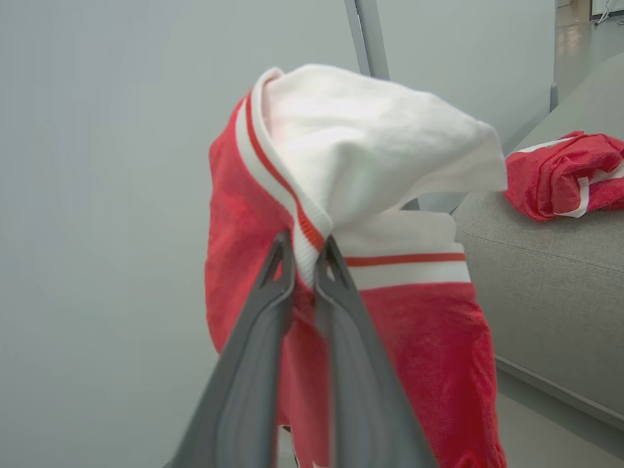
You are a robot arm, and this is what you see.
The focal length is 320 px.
### Can you tell how far the point at (x=73, y=396) is from the camera? Answer in cm. A rough figure will do. Leave out the unit.
46

### How far apart are the point at (x=56, y=318) and the point at (x=556, y=174) in real space, point to point? Answer in cm. A rough figure will do. Leave out the unit.
69

### From this vantage point, how far off is the point at (x=56, y=318)? Answer in cm. A rough figure will do. Leave out the unit.
42

